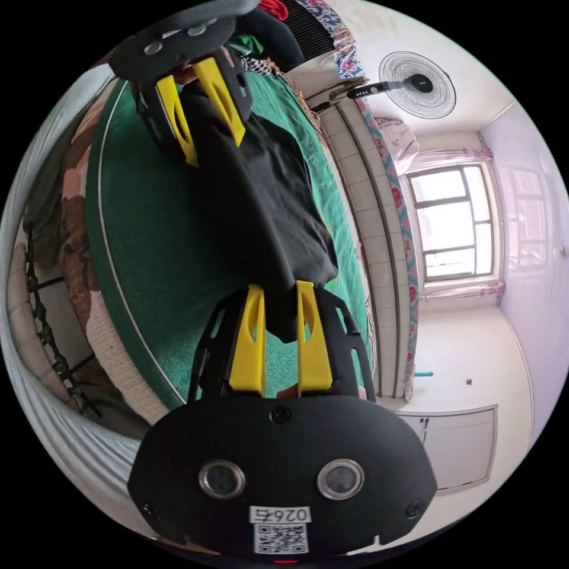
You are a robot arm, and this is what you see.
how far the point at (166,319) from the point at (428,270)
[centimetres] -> roughly 417.3 cm
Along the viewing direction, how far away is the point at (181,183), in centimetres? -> roughly 18.2 cm
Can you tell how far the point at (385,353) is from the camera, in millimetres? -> roughly 1864 mm
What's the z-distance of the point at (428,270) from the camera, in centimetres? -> roughly 283.8 cm
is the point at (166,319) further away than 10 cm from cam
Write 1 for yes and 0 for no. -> 1
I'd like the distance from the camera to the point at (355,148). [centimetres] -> roughly 113.5 cm
